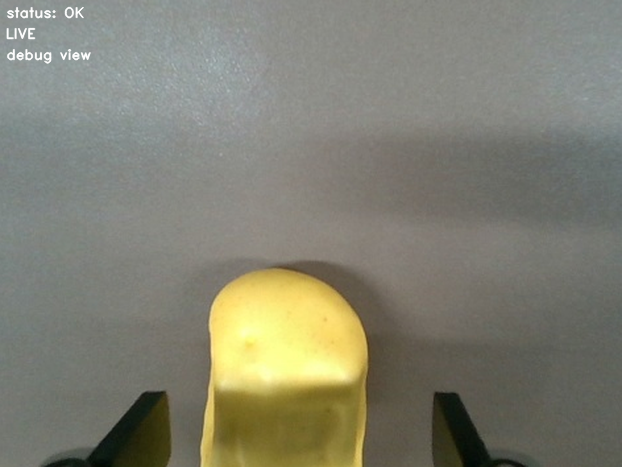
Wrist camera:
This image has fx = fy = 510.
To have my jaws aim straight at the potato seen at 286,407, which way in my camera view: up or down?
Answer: Up
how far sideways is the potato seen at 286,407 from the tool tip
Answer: 0.3 cm left
